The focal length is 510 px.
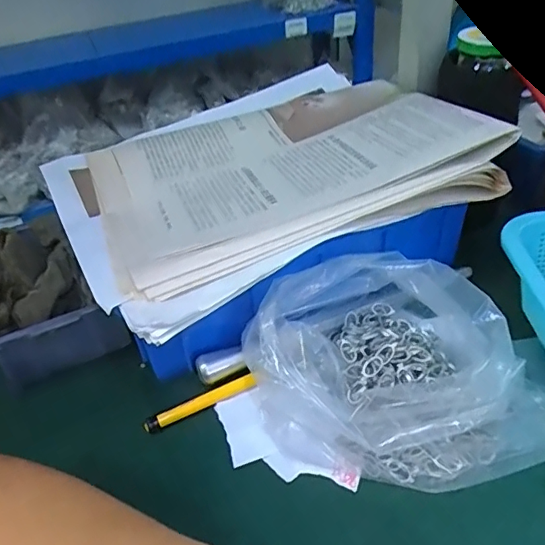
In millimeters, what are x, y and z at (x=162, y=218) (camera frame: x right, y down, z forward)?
(-73, -36, 344)

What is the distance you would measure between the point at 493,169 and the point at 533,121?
15.3 cm

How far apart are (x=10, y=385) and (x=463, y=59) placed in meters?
0.432

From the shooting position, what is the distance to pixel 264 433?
33.5 cm

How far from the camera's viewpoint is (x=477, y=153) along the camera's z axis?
34.3cm

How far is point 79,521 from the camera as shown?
23.8cm

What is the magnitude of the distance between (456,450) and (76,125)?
1.760 meters

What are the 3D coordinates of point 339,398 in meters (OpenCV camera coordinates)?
(0.041, 0.078, 0.318)

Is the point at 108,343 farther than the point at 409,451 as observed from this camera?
Yes

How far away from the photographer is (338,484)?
1.008ft

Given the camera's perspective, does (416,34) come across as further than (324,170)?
Yes

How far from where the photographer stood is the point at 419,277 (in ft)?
1.169

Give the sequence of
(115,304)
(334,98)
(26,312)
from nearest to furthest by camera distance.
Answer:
1. (115,304)
2. (26,312)
3. (334,98)

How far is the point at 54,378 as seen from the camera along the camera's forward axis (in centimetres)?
39.3

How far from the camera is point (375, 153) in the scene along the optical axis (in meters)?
0.361

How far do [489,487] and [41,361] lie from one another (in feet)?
1.032

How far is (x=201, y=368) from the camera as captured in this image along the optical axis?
0.360 meters

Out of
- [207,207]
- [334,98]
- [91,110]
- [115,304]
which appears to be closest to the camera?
[115,304]

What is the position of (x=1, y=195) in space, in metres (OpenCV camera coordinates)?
(-1.145, -0.327, 2.174)

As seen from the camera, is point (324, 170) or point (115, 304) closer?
point (115, 304)

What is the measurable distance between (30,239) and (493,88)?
0.422m

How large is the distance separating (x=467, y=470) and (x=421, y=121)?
0.787 feet

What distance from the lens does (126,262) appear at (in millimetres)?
319
